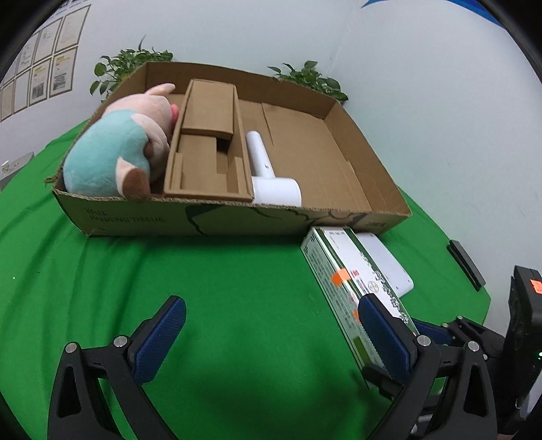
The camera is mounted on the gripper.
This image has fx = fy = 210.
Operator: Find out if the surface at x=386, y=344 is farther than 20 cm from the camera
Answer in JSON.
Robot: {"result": false}
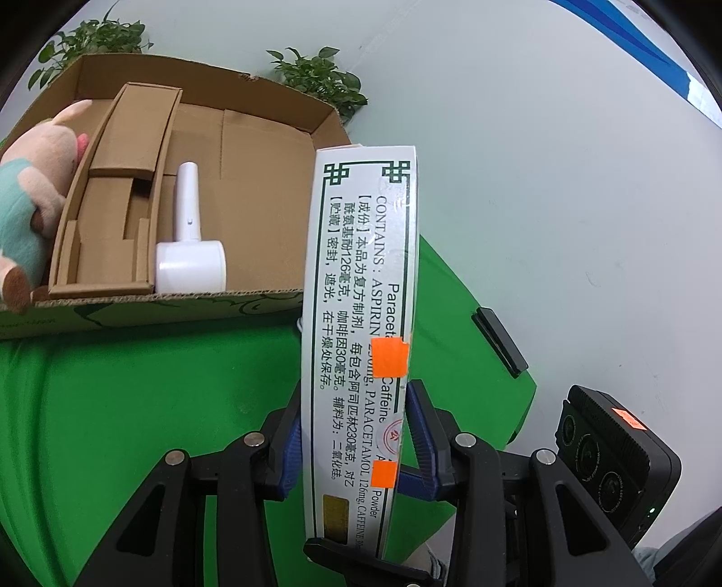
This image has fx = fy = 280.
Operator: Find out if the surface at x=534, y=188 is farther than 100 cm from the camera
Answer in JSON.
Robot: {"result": false}
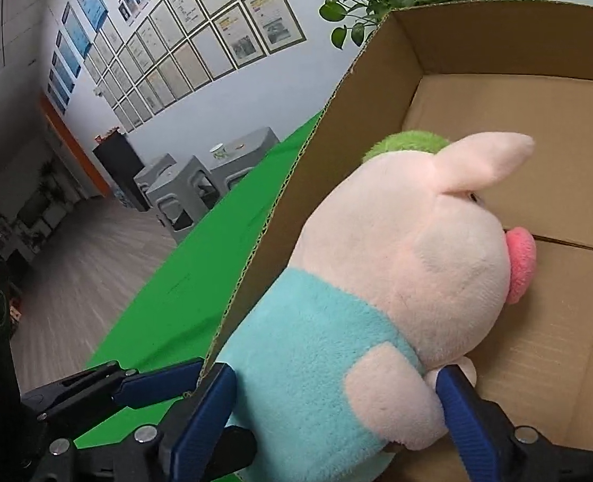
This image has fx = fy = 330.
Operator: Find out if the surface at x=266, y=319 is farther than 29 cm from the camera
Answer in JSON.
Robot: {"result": false}
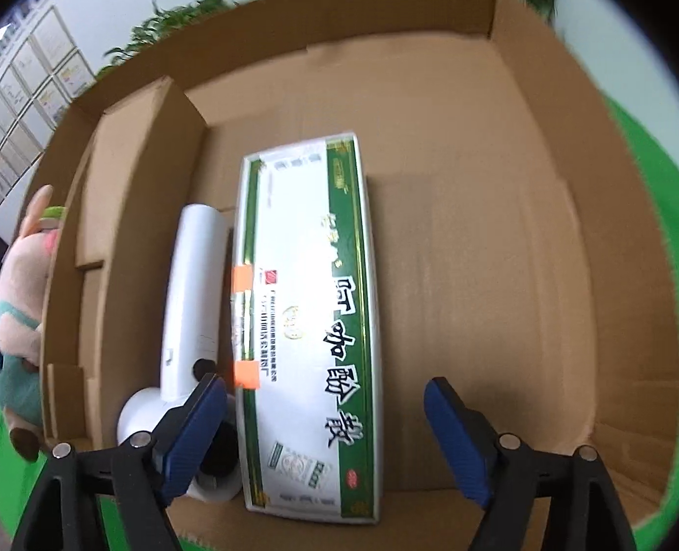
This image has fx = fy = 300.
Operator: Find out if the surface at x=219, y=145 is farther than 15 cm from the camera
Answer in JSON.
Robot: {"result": true}
